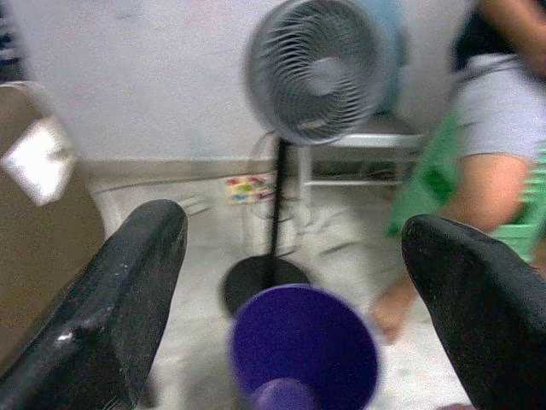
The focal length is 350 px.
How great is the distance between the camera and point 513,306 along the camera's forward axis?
2.36 inches

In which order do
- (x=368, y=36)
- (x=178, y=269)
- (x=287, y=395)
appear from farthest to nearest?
(x=287, y=395), (x=368, y=36), (x=178, y=269)

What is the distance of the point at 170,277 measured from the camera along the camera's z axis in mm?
87

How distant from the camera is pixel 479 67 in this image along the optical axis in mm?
846

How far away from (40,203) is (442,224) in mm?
355

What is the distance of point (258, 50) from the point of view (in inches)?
23.10

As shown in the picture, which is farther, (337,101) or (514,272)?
(337,101)

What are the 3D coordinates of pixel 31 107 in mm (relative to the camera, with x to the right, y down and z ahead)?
(-260, -105, 371)

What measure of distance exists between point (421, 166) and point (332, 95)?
25.56 inches

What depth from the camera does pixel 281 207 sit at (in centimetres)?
89.3

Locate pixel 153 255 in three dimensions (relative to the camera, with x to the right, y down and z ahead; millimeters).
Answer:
(-26, 11, 73)

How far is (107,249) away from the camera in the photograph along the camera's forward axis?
70 mm

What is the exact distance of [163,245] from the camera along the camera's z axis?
0.262ft

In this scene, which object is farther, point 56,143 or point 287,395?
point 287,395

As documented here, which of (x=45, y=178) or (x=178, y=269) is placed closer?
(x=178, y=269)

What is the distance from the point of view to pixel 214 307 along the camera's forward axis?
40.10 inches

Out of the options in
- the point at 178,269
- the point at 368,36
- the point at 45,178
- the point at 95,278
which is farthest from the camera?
the point at 368,36

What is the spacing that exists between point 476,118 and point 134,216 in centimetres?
90.0

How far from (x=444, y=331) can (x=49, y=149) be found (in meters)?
0.411

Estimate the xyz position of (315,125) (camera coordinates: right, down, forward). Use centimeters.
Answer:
(8.0, -15.6, 68.1)

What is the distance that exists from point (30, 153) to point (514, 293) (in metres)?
0.398

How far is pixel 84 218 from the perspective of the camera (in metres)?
0.400

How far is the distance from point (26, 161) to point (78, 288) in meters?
0.338
